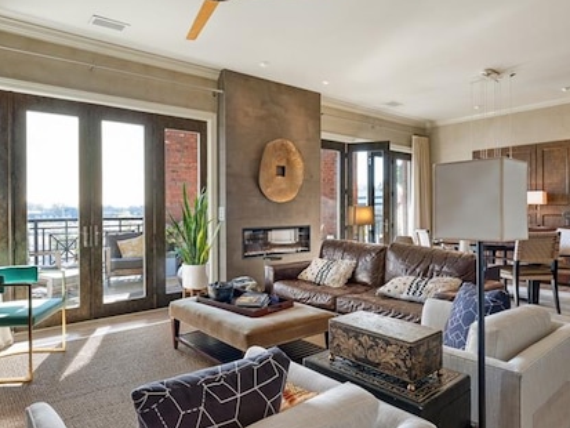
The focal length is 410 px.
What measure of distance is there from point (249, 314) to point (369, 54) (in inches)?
128

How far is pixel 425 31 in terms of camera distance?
4109mm

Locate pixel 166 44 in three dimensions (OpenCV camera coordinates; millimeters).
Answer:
(-1264, -1788, 4191)

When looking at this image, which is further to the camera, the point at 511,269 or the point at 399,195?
the point at 399,195

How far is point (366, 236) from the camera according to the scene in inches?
294

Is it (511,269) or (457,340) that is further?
(511,269)

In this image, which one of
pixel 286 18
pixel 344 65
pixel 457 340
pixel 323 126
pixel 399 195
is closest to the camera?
pixel 457 340

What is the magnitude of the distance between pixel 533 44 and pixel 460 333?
3.88m

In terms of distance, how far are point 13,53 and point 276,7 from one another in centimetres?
245

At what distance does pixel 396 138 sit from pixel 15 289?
6.77 meters

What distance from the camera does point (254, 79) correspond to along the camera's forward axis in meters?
5.37

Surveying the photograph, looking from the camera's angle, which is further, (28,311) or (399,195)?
(399,195)

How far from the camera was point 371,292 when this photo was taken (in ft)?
13.1

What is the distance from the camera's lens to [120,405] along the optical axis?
245cm

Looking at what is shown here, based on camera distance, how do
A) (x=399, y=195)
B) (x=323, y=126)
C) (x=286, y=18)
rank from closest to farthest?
1. (x=286, y=18)
2. (x=323, y=126)
3. (x=399, y=195)

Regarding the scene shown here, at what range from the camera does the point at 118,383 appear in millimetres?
2746

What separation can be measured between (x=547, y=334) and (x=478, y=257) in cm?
73

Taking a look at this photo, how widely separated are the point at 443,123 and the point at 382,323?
7.61 metres

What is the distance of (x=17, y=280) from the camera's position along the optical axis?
2.94 meters

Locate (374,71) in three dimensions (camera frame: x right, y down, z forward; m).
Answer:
(1.11, -1.81, 5.31)

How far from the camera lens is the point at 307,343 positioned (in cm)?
339

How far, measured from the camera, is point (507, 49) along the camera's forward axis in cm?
469

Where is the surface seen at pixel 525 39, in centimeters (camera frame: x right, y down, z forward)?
(241, -178, 443)
